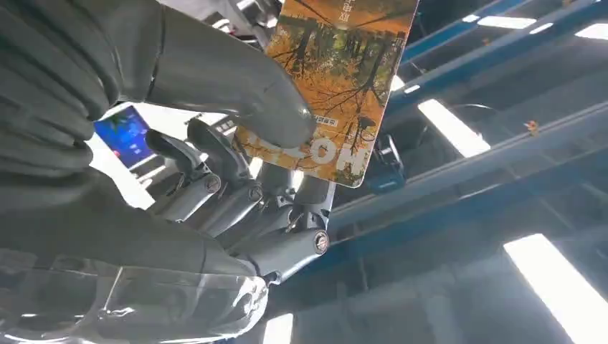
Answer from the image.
How far is pixel column 530, row 137 from me, looking through this camera in m? Roughly is fine. Format: JSON
Answer:
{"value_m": 2.5}
How long would a straight line from pixel column 568, row 124 to pixel column 575, row 168 be in m? Roughly is fine. Format: JSON
Answer:
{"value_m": 0.4}
Compute the norm of the vector from pixel column 513, row 145 to pixel column 457, row 169. (in m) Roughly is fine. Format: JSON
Answer:
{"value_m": 0.5}
In this picture, how far from the camera is pixel column 383, row 178 in m? Roughly is fine. Format: JSON
Answer:
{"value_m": 2.4}
Need depth of pixel column 457, row 169 from the camera. (in m) Roughly is fine. Format: JSON
Answer:
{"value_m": 2.6}
Work out how far pixel column 575, row 168 is from the camera's viewpoint. (in m) Roughly is fine. Format: JSON
Answer:
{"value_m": 2.2}
